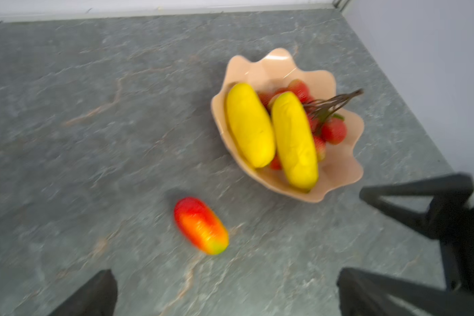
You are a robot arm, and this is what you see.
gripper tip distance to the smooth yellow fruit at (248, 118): 9.6 in
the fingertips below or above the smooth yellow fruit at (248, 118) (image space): below
